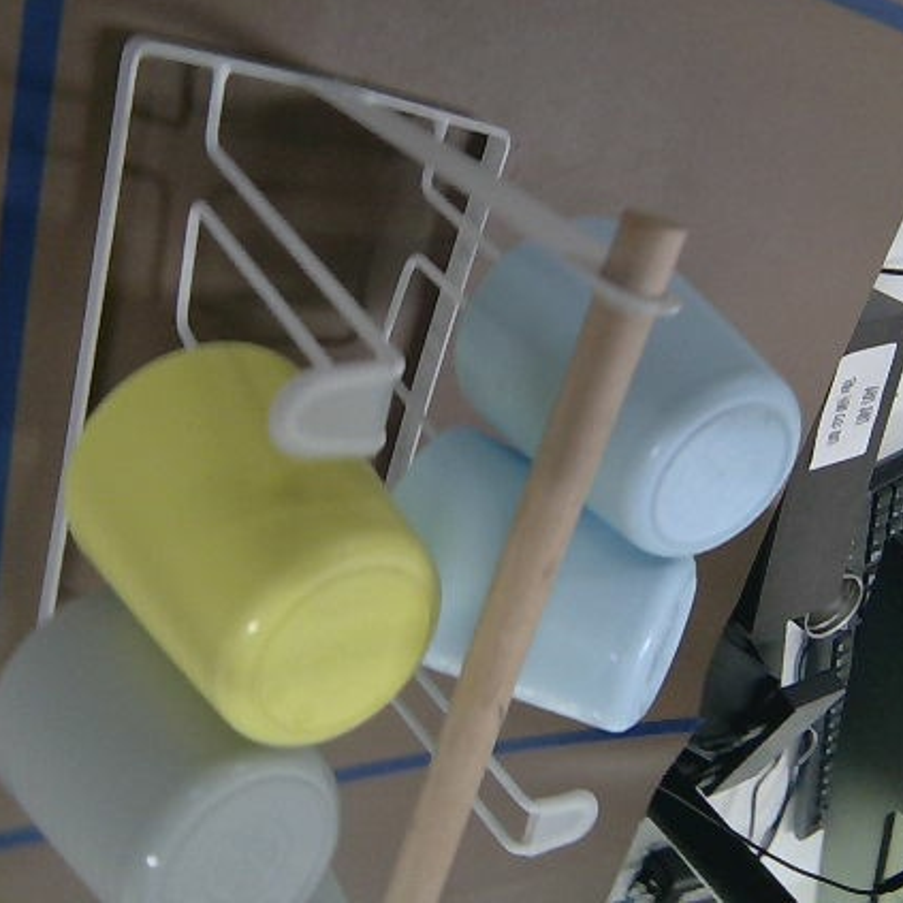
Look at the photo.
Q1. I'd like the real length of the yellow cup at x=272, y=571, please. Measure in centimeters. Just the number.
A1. 10.2

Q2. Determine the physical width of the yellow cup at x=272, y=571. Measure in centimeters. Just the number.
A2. 6.1

